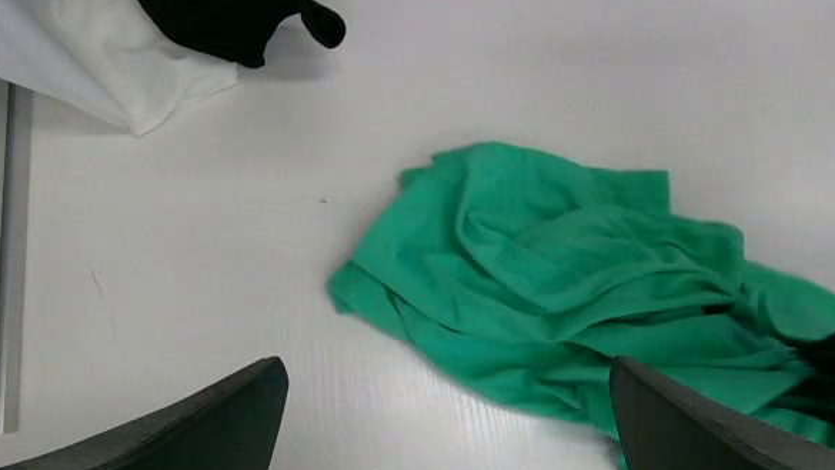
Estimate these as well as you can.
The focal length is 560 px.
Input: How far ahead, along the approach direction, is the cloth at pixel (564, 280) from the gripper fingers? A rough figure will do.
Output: That'd be 15 cm.
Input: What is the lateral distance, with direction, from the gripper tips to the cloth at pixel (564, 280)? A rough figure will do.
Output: Probably 7 cm to the right.
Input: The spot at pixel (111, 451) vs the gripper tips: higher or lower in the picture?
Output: The spot at pixel (111, 451) is lower in the picture.
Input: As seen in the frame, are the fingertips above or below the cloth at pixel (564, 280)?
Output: The fingertips appear below the cloth at pixel (564, 280) in the frame.
